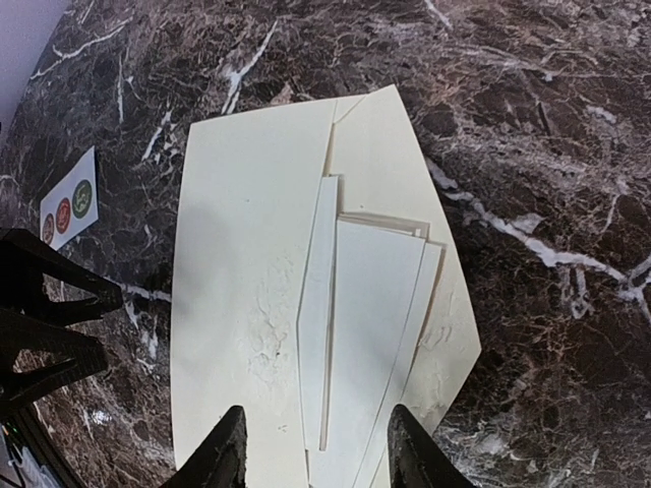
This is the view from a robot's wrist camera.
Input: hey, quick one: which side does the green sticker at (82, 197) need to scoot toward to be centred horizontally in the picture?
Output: right
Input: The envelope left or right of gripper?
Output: left
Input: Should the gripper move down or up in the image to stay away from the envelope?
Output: down
